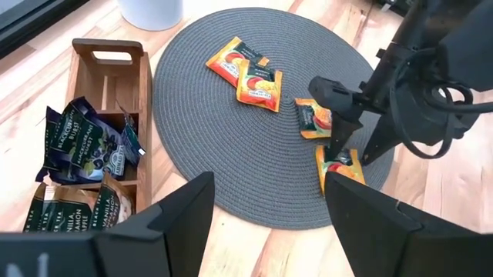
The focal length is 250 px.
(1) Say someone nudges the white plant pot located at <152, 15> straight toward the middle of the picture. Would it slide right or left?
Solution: right
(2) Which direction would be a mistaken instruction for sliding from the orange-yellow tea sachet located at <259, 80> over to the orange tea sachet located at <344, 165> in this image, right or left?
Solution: left
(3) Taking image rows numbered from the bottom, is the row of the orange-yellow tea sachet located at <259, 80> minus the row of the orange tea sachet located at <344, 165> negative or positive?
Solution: positive
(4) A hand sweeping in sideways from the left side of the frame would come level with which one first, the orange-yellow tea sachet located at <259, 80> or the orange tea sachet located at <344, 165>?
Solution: the orange-yellow tea sachet
